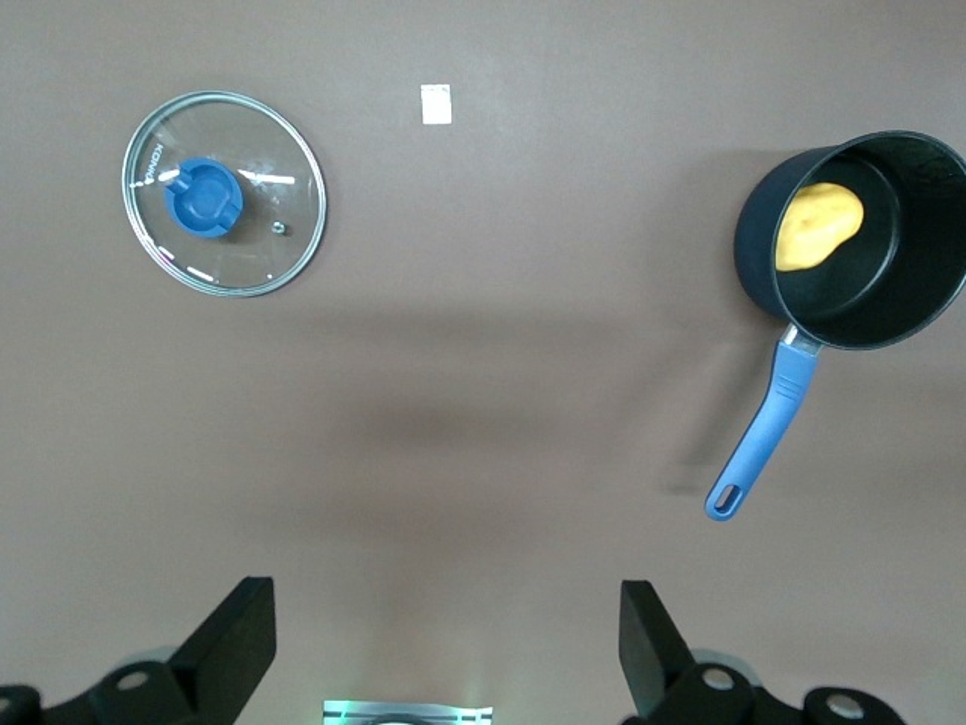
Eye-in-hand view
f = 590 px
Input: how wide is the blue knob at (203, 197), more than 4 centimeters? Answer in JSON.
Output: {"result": true}
